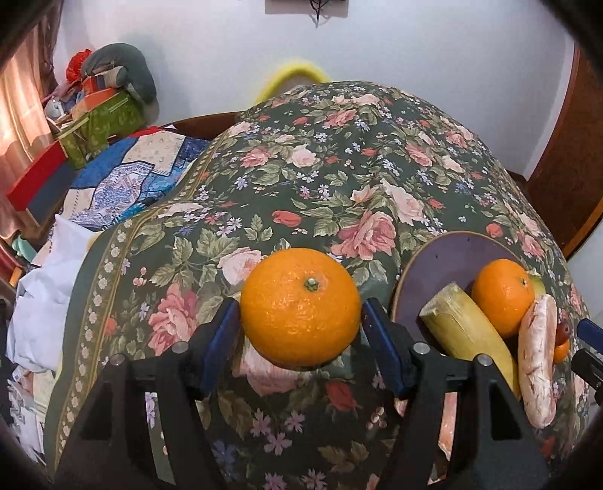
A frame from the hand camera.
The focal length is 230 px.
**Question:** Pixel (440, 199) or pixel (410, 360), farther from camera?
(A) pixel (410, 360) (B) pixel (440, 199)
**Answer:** B

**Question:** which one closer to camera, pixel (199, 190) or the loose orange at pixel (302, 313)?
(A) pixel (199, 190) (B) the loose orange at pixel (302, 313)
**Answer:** B

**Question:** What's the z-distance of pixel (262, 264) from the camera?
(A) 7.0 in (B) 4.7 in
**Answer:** B

